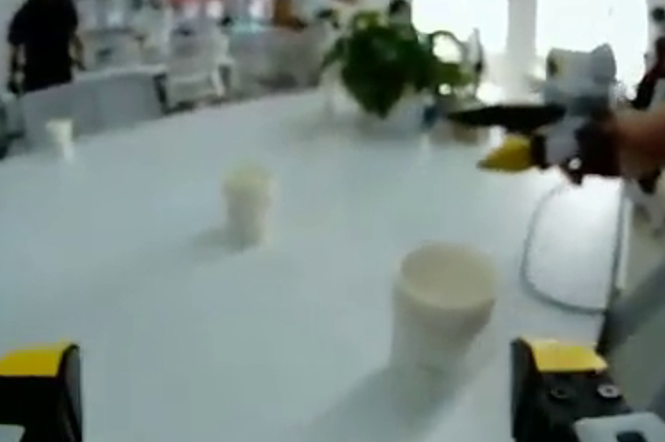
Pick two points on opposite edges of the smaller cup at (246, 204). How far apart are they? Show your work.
Real size ~ 5.9 cm
Edge pixels: (226, 204), (271, 204)
Apparent size = 271 - 226 = 45 px
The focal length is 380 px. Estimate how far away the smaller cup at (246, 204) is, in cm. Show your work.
Depth = focal length * real size / apparent size = 380 * 5.9 / 45 = 49.8 cm
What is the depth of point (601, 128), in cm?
28.1
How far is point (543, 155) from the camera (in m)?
0.287
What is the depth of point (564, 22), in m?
4.081
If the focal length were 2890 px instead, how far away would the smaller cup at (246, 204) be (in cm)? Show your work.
Depth = focal length * real size / apparent size = 2890 * 5.9 / 45 = 378.9 cm
